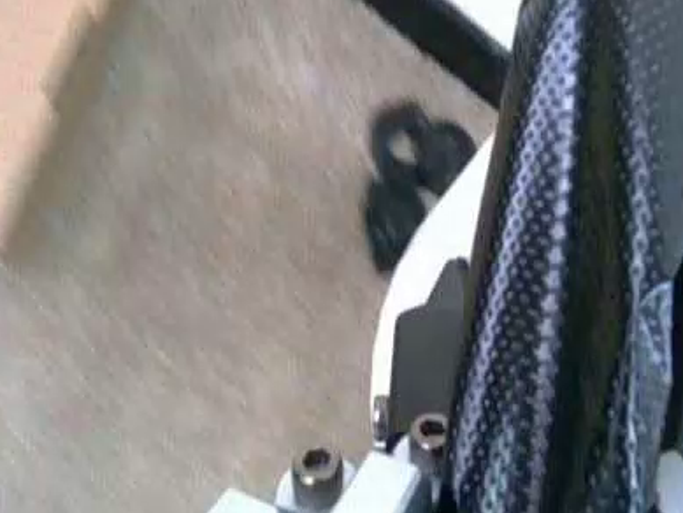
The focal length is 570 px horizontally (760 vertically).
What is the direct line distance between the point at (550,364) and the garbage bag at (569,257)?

11 mm.

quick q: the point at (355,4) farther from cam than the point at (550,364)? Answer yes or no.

Yes.

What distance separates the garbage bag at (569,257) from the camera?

72 mm.

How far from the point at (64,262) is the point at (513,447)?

360 mm.

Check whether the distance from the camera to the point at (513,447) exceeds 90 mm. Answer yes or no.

No.

